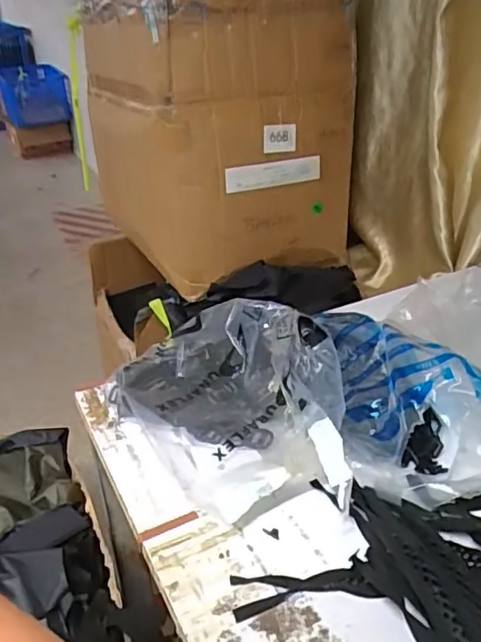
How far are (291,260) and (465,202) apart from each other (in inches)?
14.58

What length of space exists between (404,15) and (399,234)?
0.449 metres

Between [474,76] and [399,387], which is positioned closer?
[399,387]

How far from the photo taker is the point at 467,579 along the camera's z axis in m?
0.490

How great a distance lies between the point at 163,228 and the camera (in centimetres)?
132.8

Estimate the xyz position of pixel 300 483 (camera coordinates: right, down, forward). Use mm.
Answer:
(64, 174, 609)

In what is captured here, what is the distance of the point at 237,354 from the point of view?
0.698 meters

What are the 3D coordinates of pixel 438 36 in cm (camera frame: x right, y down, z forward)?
(34.5, -49.5, 99.8)

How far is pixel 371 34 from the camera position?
46.25 inches

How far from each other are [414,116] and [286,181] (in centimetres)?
30.2

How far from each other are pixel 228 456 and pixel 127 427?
0.476 ft

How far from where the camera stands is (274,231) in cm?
121.2

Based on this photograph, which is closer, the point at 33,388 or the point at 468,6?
the point at 468,6

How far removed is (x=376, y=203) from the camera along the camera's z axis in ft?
4.390

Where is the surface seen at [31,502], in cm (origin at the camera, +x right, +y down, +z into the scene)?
(-34.6, 29.9, 93.6)

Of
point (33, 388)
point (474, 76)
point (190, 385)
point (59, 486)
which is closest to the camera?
point (190, 385)

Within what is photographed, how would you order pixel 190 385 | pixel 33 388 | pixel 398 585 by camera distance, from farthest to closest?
1. pixel 33 388
2. pixel 190 385
3. pixel 398 585

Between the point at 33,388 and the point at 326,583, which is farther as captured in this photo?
the point at 33,388

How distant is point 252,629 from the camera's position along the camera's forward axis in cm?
48.2

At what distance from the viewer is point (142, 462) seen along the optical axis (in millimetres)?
648

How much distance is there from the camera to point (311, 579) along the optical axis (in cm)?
50.8

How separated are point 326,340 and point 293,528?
199 millimetres

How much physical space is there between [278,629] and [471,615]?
158mm
